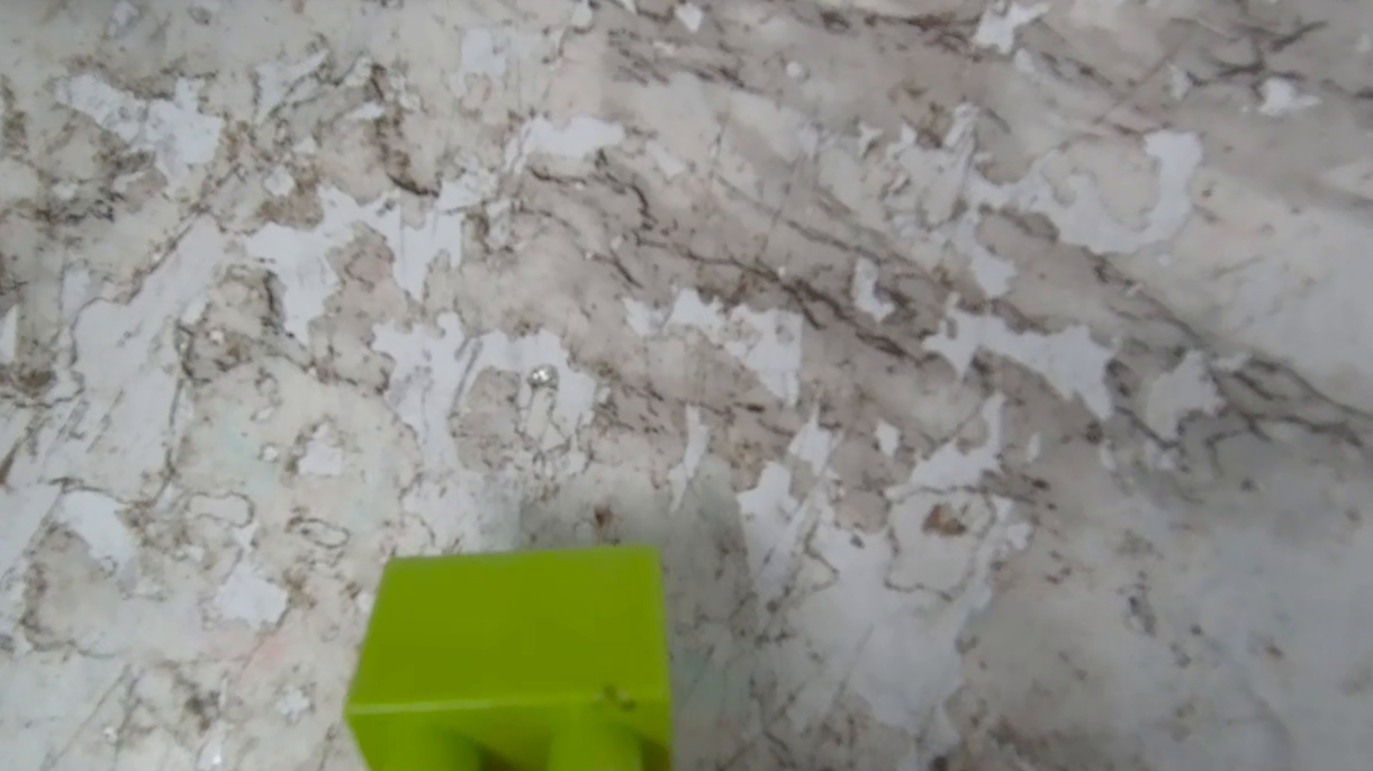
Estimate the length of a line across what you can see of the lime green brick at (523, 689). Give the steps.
Real span ≈ 3.0 cm
Edge pixels: (349, 697), (668, 684)
Span in the image = sqrt((668 - 349)^2 + (697 - 684)^2) = 319 px
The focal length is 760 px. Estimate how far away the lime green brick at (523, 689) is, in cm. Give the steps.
Depth = focal length * real span / span in the image = 760 * 3.0 / 319 = 7.1 cm
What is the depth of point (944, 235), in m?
0.116
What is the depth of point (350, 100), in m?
0.126
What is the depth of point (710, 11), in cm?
12.5
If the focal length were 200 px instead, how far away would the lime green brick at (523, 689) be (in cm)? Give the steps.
Depth = focal length * real span / span in the image = 200 * 3.0 / 319 = 1.9 cm
